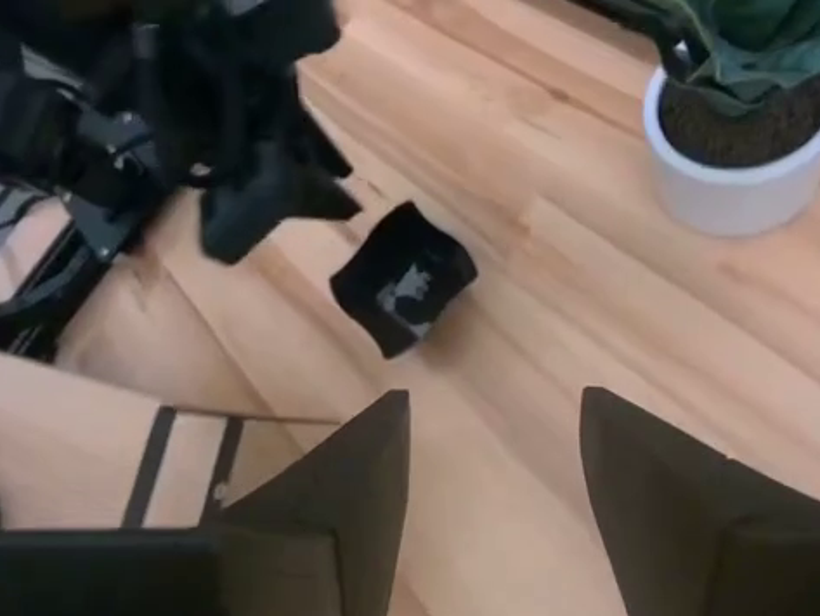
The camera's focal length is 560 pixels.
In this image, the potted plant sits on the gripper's right.
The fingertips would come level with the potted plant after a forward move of 7.3 in.
